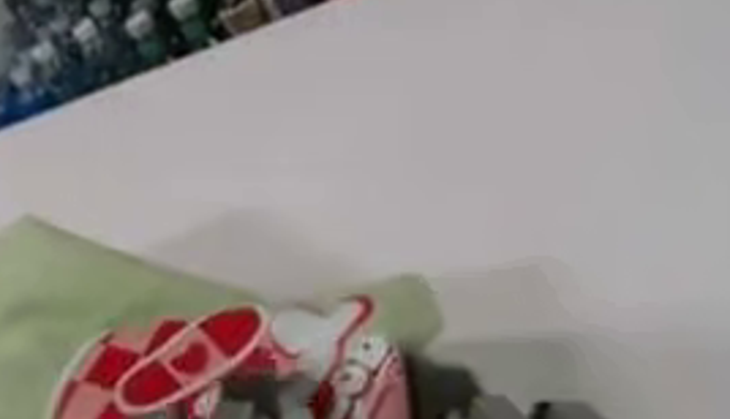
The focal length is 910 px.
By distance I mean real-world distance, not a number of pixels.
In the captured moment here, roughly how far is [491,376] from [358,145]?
0.138 meters

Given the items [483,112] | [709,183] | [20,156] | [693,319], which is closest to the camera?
[693,319]

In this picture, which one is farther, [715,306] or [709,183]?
[709,183]

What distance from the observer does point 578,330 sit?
25.0 centimetres

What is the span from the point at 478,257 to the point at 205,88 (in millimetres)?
222

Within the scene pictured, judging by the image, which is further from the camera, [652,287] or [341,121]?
[341,121]

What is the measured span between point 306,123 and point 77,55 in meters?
1.034

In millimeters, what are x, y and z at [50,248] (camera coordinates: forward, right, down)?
(396, -140, 17)

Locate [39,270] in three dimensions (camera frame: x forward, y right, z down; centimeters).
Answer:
(38.5, -14.1, 2.6)

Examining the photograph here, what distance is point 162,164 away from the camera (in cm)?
41.9

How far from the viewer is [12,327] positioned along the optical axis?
0.365 m

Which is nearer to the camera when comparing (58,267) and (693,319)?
(693,319)

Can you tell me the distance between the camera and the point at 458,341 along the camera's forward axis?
0.868 feet

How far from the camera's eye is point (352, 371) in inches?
9.74

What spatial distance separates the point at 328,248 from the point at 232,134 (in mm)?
114

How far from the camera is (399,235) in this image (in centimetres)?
31.1

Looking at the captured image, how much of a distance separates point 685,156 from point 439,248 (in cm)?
8.1

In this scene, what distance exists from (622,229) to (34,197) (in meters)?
0.304

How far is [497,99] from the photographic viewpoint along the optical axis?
0.346 m

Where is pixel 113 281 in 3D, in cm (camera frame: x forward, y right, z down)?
(35.7, -10.1, 2.9)

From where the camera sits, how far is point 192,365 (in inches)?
10.30

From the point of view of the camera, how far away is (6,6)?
1.547 meters

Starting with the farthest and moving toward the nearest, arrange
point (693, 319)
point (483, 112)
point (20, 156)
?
point (20, 156), point (483, 112), point (693, 319)
